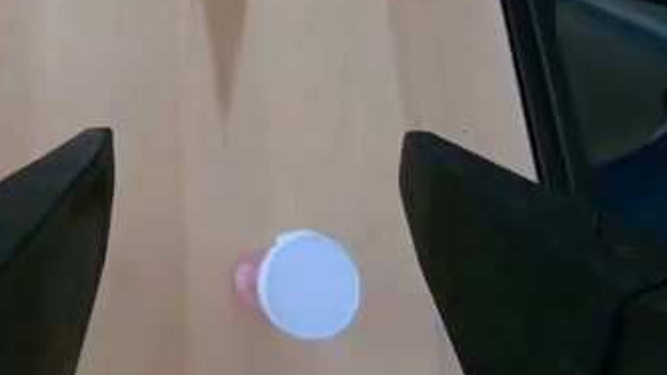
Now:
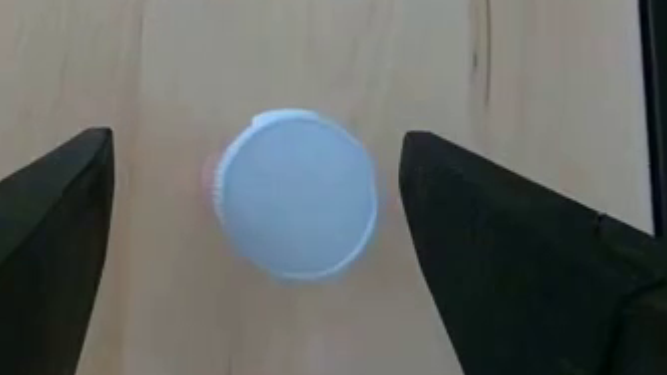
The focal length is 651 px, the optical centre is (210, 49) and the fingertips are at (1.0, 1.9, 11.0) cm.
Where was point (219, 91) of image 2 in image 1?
[243, 221]
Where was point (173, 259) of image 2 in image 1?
[221, 345]
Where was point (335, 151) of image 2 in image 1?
[335, 259]
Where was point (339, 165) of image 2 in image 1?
[339, 267]
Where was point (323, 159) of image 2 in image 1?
[329, 265]
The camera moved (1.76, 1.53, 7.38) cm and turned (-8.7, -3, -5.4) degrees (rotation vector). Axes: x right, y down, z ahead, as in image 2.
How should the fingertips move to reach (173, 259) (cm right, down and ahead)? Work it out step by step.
In image 1: (221, 345)
Lens distortion: small
Without the rotation = (221, 345) rotated by (8.7, 3, 5.4) degrees = (232, 234)
Parallax in x = 232 − 173 = 59 px
Pixels from centre = 232 − 210 = 22 px
Depth = (focal length × move right − pixels from centre × move ahead) ÷ parallax = (651 × 1.76 − 22 × 7.38) ÷ 59 = (1145.76 − 162.36) ÷ 59 = 983.4 ÷ 59 = 16.7 cm
Right of the camera = (x − centre x) × depth ÷ focal length = (173 − 210) × 16.7 ÷ 651 = -0.9 cm
Down from the camera = (y − centre y) × depth ÷ focal length = (259 − 49) × 16.7 ÷ 651 = 5.4 cm
Offset = (right, down, depth) − fingertips = (-0.9, 5.4, 16.7) − (1.0, 1.9, 11.0) = (-1.9, 3.5, 5.7) cm
Between the fingers? no
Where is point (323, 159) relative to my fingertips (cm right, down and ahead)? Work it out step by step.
In image 1: (329, 265)
Lens distortion: small, but the shift is too small to rely on once the turn is undone
Estimated depth ≈ 10.8 cm
Right of the camera = (x − centre x) × depth ÷ focal length = (323 − 210) × 10.8 ÷ 651 = 1.9 cm
Down from the camera = (y − centre y) × depth ÷ focal length = (159 − 49) × 10.8 ÷ 651 = 1.8 cm
Offset = (right, down, depth) − fingertips = (1.9, 1.8, 10.8) − (1.0, 1.9, 11.0) = (0.9, -0.1, -0.2) cm
Between the fingers? yes
